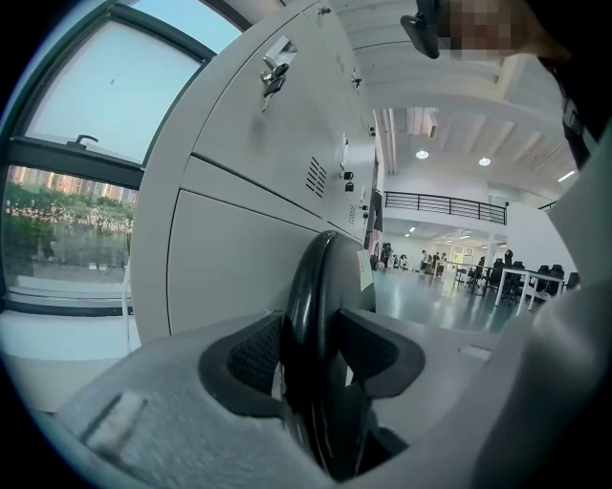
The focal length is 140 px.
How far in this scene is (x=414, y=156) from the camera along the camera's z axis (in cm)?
511.5

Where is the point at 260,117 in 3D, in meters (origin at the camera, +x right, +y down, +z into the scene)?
(-0.055, -0.141, 0.133)

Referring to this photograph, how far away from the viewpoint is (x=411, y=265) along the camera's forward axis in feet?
19.501

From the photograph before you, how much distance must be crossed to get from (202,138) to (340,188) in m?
0.339

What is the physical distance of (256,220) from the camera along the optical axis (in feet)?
0.530

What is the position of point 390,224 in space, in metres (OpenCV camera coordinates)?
(3.924, -0.717, 6.363)

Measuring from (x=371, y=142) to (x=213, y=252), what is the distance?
0.942m

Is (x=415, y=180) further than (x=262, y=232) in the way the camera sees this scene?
Yes

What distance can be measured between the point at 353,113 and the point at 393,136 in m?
5.837

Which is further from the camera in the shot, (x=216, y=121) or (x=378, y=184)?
(x=378, y=184)

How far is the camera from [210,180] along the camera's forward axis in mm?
108

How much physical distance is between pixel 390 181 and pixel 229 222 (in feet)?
24.552

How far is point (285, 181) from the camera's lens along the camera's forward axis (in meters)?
0.191

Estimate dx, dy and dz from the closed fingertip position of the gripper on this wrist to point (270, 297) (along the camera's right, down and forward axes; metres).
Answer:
(-0.064, 0.032, 0.091)

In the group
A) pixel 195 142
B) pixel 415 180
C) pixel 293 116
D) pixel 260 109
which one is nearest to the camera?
pixel 195 142

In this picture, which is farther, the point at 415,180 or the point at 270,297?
the point at 415,180

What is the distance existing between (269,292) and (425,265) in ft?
25.431

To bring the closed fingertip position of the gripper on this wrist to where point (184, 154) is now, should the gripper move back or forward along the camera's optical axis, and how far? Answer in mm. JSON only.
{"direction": "back", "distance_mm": 27}

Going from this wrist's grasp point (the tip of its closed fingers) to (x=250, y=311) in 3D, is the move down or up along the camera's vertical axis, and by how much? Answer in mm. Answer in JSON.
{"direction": "down", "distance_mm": 41}

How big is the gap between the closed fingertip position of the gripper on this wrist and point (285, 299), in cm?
14.3

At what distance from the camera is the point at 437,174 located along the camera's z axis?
478.6 cm

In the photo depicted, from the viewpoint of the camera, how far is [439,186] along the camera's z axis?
4.807 m

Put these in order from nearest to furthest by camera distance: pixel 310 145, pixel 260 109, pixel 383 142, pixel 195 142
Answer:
1. pixel 195 142
2. pixel 260 109
3. pixel 310 145
4. pixel 383 142

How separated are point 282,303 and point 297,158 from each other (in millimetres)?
236

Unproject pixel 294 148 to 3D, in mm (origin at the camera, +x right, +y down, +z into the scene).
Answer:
(-21, -135, 192)

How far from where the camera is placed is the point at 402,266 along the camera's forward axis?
20.258ft

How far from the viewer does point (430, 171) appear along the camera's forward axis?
4919 mm
